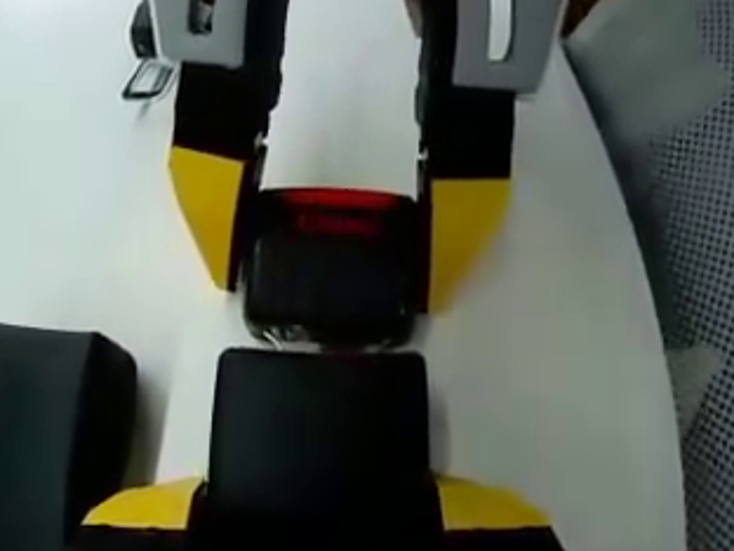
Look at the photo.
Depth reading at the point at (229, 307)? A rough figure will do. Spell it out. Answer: fifteen centimetres
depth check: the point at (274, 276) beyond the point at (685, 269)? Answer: no
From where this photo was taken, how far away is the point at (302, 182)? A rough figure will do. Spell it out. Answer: eighteen centimetres
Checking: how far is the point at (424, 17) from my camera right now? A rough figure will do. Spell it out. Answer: twelve centimetres
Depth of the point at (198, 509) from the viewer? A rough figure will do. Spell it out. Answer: nine centimetres
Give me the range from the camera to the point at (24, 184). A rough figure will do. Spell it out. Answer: seventeen centimetres
